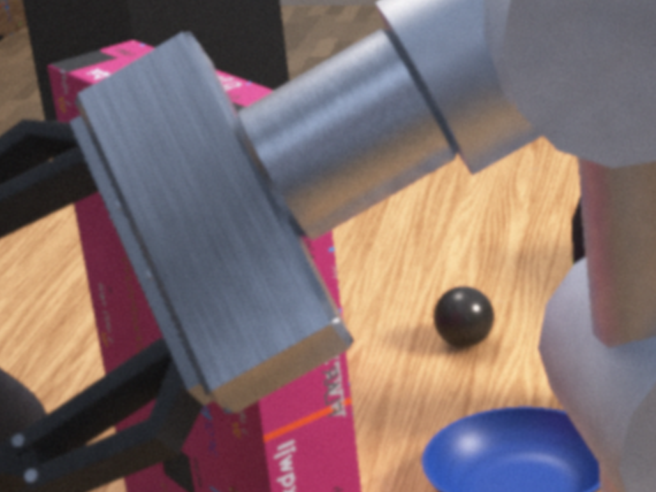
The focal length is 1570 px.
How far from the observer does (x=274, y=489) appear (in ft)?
2.542

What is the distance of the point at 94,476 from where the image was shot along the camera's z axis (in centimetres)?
56.3

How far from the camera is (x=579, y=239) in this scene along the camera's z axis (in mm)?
912

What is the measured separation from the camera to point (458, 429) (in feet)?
3.113

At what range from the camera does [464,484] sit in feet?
3.032

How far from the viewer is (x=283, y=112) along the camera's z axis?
0.570 meters

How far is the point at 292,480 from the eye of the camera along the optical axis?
2.559 ft

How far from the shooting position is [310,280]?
1.828ft
